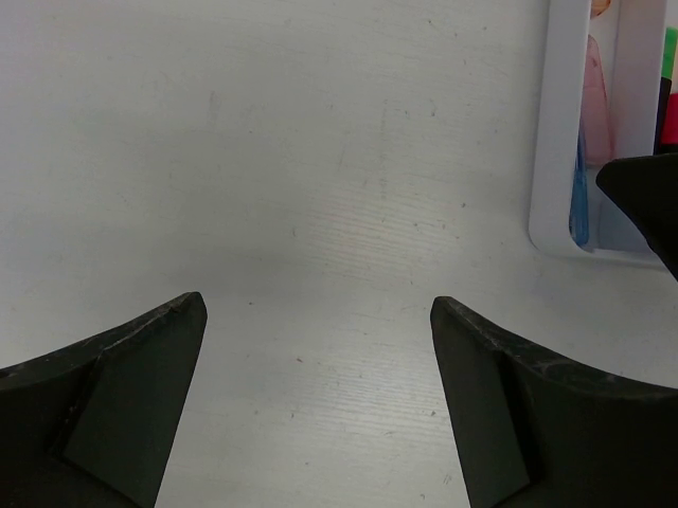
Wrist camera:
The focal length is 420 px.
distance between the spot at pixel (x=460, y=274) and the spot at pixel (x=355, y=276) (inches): 2.7
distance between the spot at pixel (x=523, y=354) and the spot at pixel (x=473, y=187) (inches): 7.9
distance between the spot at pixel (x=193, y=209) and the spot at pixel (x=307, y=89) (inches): 4.1
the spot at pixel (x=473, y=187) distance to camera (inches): 10.7
